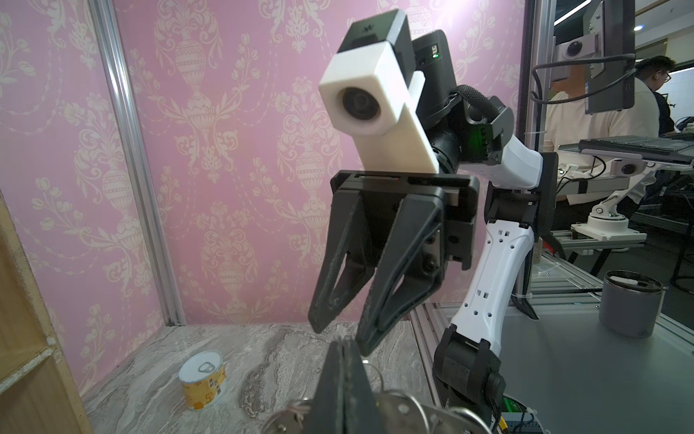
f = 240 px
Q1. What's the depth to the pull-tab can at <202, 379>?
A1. 0.453 metres

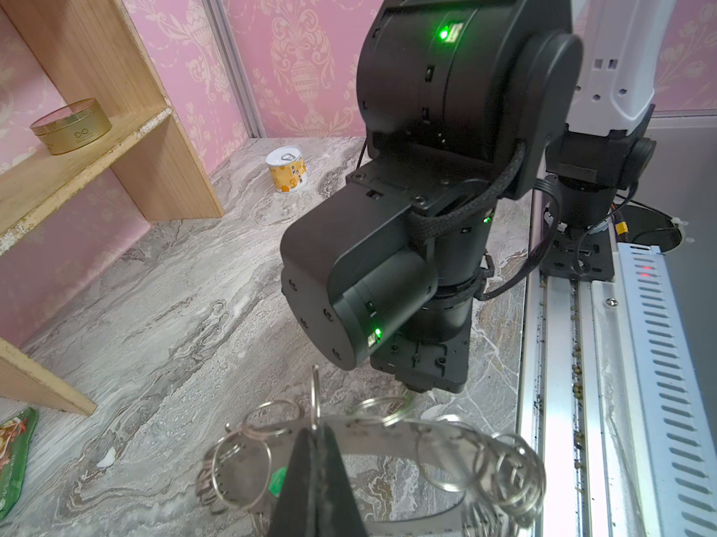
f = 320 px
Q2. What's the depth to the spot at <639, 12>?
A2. 0.281 metres

